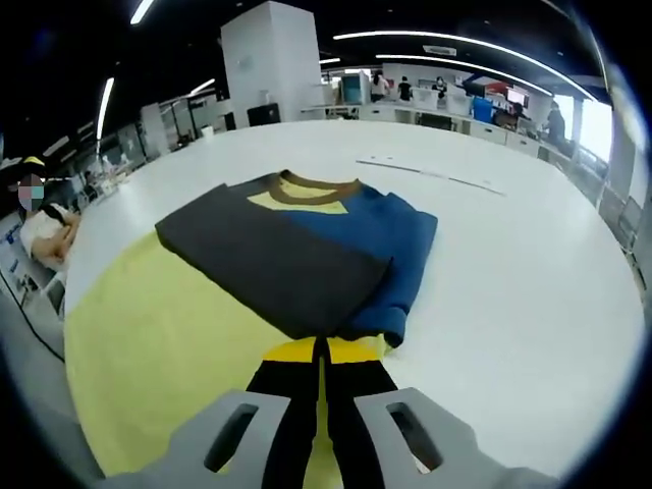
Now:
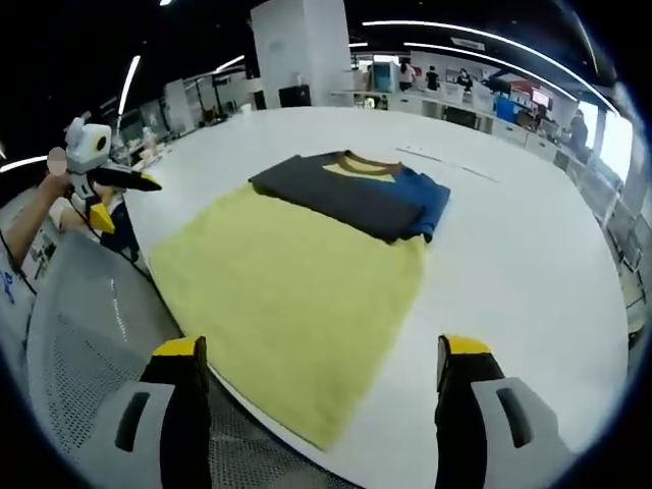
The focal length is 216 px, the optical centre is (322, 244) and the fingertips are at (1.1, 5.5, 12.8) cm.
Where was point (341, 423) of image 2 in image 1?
out of view
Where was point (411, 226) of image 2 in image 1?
[362, 313]
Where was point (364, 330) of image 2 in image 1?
out of view
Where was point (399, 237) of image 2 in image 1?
[337, 335]
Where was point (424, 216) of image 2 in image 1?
[390, 285]
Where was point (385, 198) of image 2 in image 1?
[321, 244]
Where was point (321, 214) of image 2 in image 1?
[217, 285]
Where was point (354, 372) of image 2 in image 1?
out of view
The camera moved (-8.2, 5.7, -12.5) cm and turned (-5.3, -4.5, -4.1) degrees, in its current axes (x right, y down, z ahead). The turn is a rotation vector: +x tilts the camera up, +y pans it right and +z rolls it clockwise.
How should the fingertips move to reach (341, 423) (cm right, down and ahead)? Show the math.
Match in image 1: out of view, so can't triangulate
Estimated depth: about 12.0 cm
Right of the camera: about 1.5 cm
Down from the camera: about 13.5 cm
Offset = (right, down, depth) - fingertips = (1.5, 13.5, 12.0) - (1.1, 5.5, 12.8) = (0.4, 8.0, -0.8) cm
If I closed now, would that point be between the fingertips? no
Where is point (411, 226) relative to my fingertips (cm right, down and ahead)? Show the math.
Match in image 1: (362, 313)
Lens distortion: small
Corrected for the turn = (362, 313) rotated by (5.3, 4.5, 4.1) degrees = (374, 296)
Disparity in y = 296 - 226 = 70 px
Pixels from centre = 296 - 244 = 52 px
Depth = (focal length * move down - pixels from centre * move ahead) / disparity = (216 * 5.7 - 52 * (-12.5)) / 70 = (1231.2 - (-650)) / 70 = 1881.2 / 70 = 26.9 cm
Right of the camera: about 11.8 cm
Down from the camera: about -2.4 cm
Offset = (right, down, depth) - fingertips = (11.8, -2.4, 26.9) - (1.1, 5.5, 12.8) = (10.7, -7.9, 14.1) cm
If I closed now, would that point be between the fingertips? no
